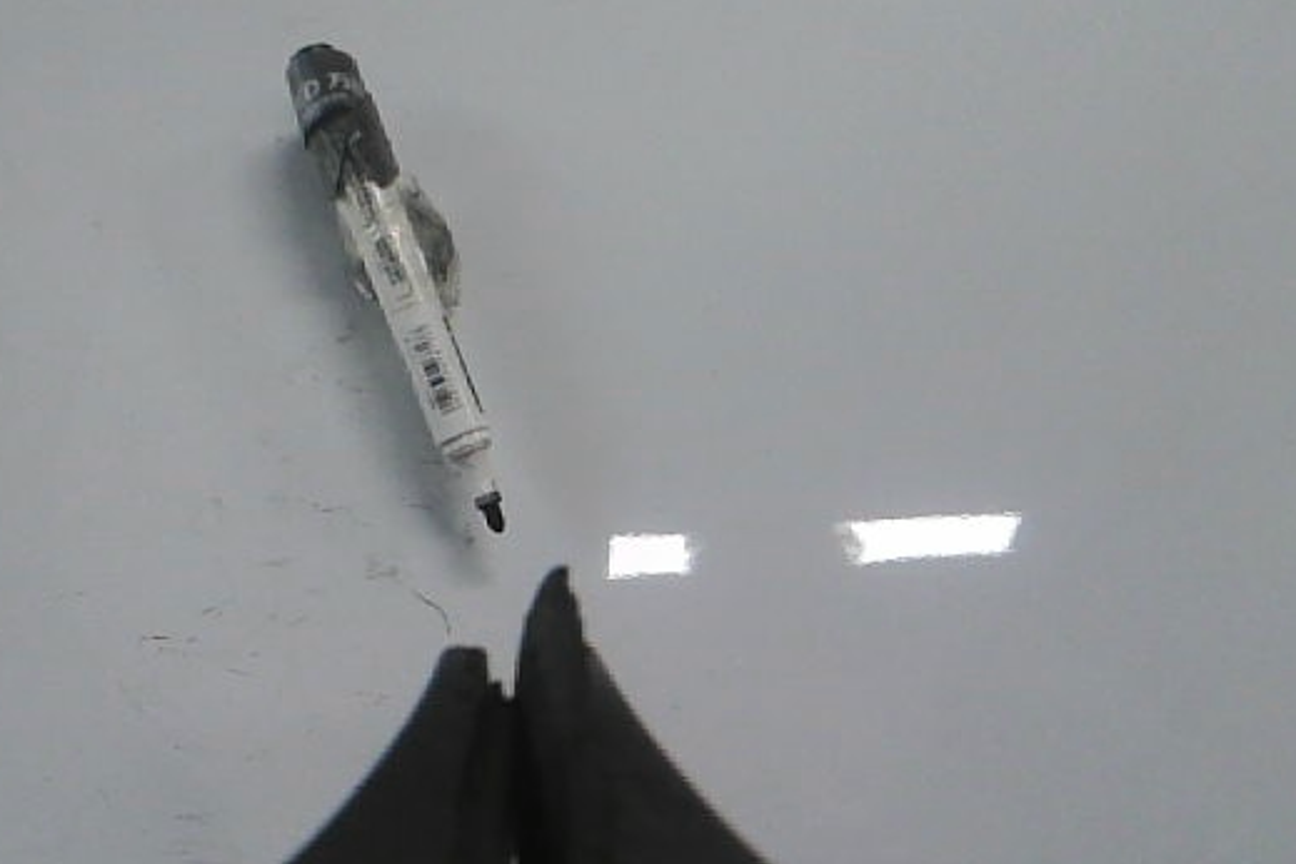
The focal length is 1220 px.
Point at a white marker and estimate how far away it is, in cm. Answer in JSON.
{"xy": [398, 235], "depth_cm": 31.8}
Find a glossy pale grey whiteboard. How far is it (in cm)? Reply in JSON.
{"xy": [885, 211], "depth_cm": 34.5}
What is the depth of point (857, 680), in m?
0.325
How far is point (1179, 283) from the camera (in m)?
0.340
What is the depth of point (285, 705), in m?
0.325
